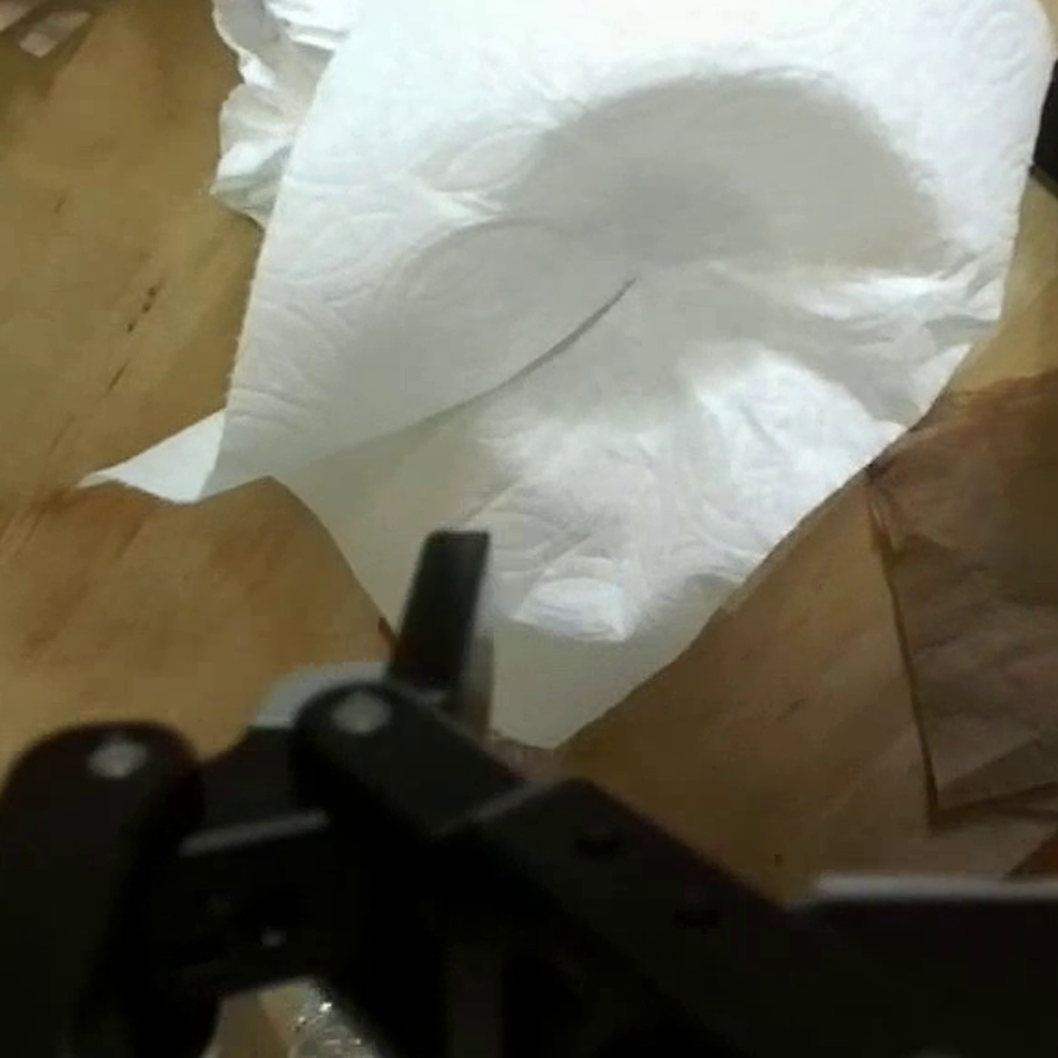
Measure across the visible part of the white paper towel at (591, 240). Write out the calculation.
Real span ≈ 15.9 cm
Edge pixels: (315, 95), (920, 414)
Apparent span = √((920 - 315)² + (414 - 95)²) = 684 px
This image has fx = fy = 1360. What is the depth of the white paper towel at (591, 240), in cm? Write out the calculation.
Depth = focal length · real span / apparent span = 1360 · 15.9 / 684 = 31.6 cm
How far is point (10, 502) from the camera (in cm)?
43.9
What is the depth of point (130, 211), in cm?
39.9
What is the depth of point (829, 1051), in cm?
7.1
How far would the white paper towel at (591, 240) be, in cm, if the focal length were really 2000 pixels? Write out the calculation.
Depth = focal length · real span / apparent span = 2000 · 15.9 / 684 = 46.5 cm
